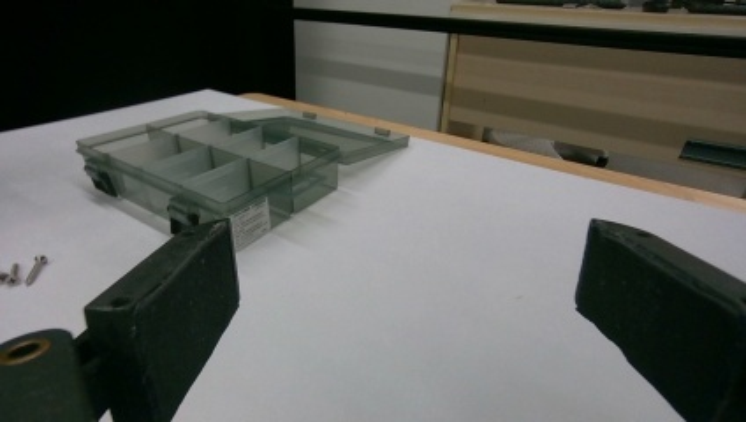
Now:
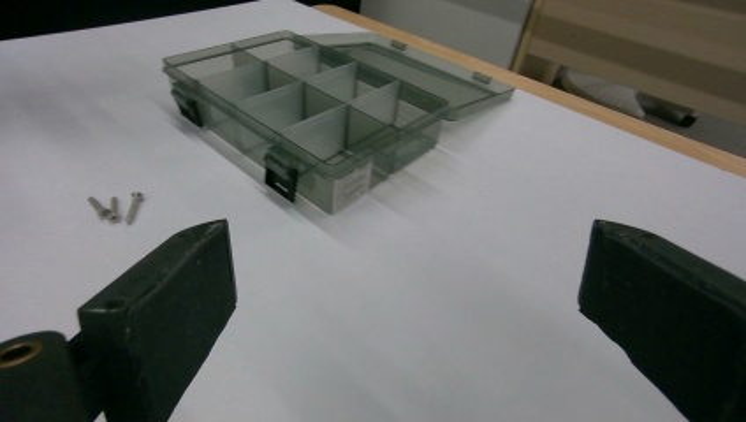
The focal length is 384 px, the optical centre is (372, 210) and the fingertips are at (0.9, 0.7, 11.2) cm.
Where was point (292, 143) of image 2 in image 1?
[192, 191]
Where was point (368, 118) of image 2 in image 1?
[267, 167]
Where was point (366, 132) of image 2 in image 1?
[267, 179]
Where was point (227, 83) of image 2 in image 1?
[140, 155]
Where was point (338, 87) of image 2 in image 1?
[245, 149]
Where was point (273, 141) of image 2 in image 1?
[175, 193]
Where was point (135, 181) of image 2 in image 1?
[41, 248]
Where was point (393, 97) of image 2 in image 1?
[294, 151]
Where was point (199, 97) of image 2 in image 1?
[110, 168]
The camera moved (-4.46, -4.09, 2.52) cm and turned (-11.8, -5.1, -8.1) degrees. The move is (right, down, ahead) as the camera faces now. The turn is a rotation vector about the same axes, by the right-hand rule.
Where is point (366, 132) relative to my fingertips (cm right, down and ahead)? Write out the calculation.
Match in image 1: (267, 179)
Lens distortion: small
Corrected for the turn = (267, 179) rotated by (11.8, 5.1, 8.1) degrees = (310, 86)
Disparity in x = 310 - 366 = -56 px
Pixels from centre = 310 - 372 = -62 px
Depth = (focal length * move right - pixels from centre * move ahead) / disparity = (384 * (-4.46) - (-62) * 2.52) / (-56) = (-1712.64 - (-156.24)) / (-56) = -1556.4 / (-56) = 27.8 cm
Right of the camera = (x - centre x) * depth / focal length = (366 - 372) * 27.8 / 384 = -0.4 cm
Down from the camera = (y - centre y) * depth / focal length = (132 - 210) * 27.8 / 384 = -5.6 cm
From the fingertips = (right, down, depth) - fingertips = (-0.4, -5.6, 27.8) - (0.9, 0.7, 11.2) = (-1.3, -6.3, 16.6) cm
If I closed now, would that point be between the fingertips? no
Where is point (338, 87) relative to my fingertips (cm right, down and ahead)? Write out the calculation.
Match in image 1: (245, 149)
Lens distortion: small
Corrected for the turn = (245, 149) rotated by (11.8, 5.1, 8.1) degrees = (291, 51)
Disparity in x = 291 - 338 = -47 px
Pixels from centre = 291 - 372 = -81 px
Depth = (focal length * move right - pixels from centre * move ahead) / disparity = (384 * (-4.46) - (-81) * 2.52) / (-47) = (-1712.64 - (-204.12)) / (-47) = -1508.52 / (-47) = 32.1 cm
Right of the camera = (x - centre x) * depth / focal length = (338 - 372) * 32.1 / 384 = -2.8 cm
Down from the camera = (y - centre y) * depth / focal length = (87 - 210) * 32.1 / 384 = -10.3 cm
From the fingertips = (right, down, depth) - fingertips = (-2.8, -10.3, 32.1) - (0.9, 0.7, 11.2) = (-3.7, -11.0, 20.9) cm
If I closed now, would that point be between the fingertips? no
